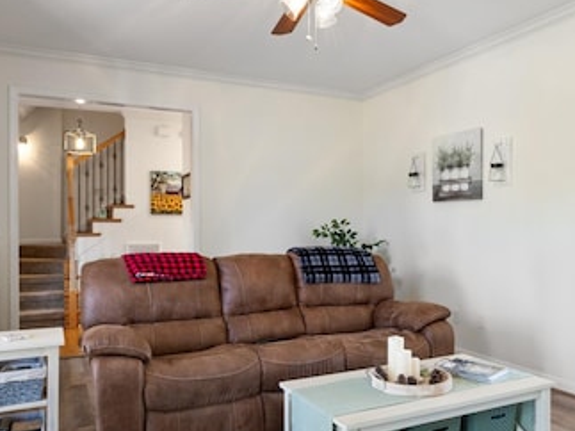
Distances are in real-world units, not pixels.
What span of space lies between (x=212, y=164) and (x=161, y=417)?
2.92 metres

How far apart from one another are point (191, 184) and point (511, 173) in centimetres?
284

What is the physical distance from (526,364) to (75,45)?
14.2ft

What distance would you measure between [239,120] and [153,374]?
314cm

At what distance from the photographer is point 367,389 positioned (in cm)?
232

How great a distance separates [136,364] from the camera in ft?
8.50

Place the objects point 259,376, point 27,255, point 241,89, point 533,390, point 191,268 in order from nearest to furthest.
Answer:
point 533,390, point 259,376, point 191,268, point 241,89, point 27,255

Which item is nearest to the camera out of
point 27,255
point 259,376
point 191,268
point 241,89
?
point 259,376

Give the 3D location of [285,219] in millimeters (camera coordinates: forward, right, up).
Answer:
(5399, -10, -51)

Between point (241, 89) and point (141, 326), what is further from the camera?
point (241, 89)

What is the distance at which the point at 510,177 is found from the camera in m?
3.96

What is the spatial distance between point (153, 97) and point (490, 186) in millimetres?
3079

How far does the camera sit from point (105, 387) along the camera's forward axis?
251 centimetres

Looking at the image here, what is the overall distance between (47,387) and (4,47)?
3.07 meters

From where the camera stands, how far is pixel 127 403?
99.1 inches

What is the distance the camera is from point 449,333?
3355mm

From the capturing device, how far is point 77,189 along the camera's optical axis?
769cm

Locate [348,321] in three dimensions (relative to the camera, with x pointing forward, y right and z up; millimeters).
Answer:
(3669, 438, -759)

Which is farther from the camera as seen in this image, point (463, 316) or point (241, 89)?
point (241, 89)

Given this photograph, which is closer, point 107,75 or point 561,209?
point 561,209

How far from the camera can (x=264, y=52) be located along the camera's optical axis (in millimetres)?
4446

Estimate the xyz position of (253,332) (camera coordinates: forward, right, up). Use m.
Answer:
(3.36, -0.21, -0.76)

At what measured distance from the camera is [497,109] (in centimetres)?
407
